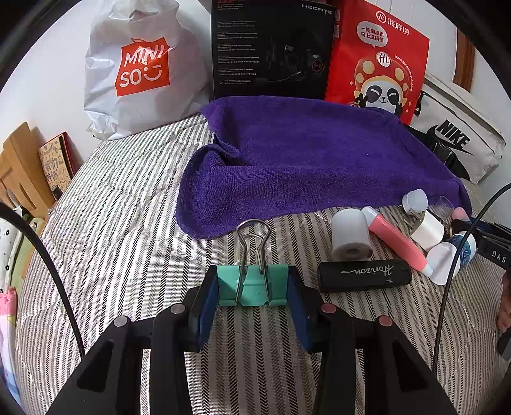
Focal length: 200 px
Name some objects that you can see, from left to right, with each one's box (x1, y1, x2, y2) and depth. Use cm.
- purple towel: [176, 96, 471, 238]; 20.4 cm
- white paper roll: [332, 208, 373, 261]; 11.5 cm
- pink tube: [362, 206, 432, 277]; 12.6 cm

